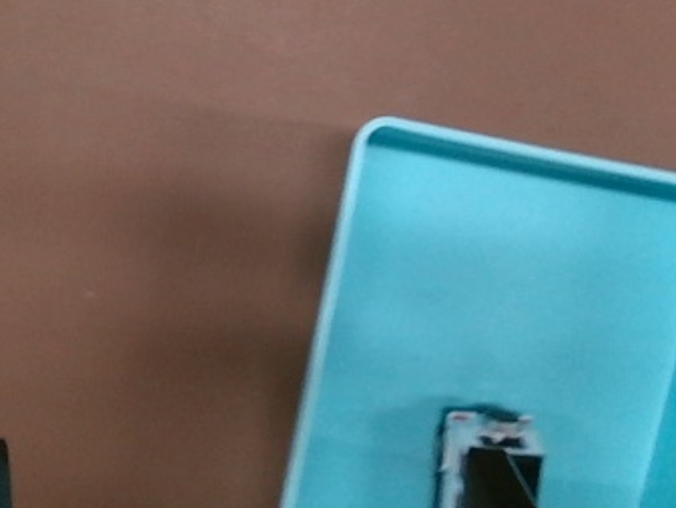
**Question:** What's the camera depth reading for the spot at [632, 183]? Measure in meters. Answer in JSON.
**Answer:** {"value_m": 0.466}

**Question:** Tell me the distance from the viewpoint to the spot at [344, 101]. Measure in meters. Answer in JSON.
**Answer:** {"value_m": 0.450}

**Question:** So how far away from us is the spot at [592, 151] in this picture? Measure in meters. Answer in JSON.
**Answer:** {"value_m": 0.467}

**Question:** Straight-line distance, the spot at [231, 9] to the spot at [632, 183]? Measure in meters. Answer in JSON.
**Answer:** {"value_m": 0.257}

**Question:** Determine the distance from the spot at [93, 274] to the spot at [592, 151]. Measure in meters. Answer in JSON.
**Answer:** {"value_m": 0.306}

